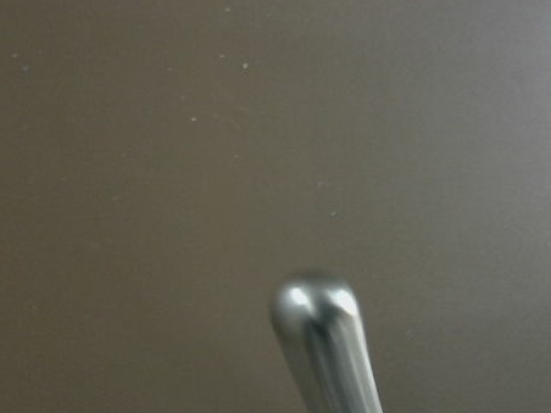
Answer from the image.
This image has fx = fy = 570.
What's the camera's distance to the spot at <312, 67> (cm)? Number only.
31.2
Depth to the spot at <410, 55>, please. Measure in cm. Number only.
33.5
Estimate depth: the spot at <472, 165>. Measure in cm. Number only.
34.3
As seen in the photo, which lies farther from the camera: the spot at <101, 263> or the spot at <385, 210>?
spot at <385, 210>
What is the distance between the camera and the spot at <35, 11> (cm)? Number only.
26.6
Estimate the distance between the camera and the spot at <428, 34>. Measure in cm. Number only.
34.1
